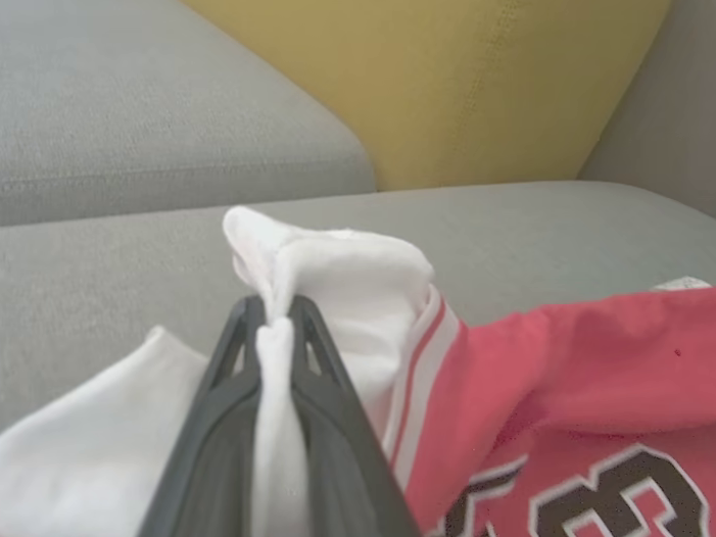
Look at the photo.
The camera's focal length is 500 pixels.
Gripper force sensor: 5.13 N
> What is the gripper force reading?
5.13 N
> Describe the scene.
A dark gripper holds a fold of white fabric in front of a grey sofa. Beside it is a red garment with white stripes and black lettering outlined in white. A yellow cushion rests at the back of the sofa.
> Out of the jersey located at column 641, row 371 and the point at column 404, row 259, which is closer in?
point at column 404, row 259
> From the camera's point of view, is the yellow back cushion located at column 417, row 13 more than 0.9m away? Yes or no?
no
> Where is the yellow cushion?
It is on the grey sofa, at the back next to another grey cushion.
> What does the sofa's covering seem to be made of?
It seems to be made of woven fabric.
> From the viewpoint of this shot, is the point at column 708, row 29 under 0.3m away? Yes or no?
no
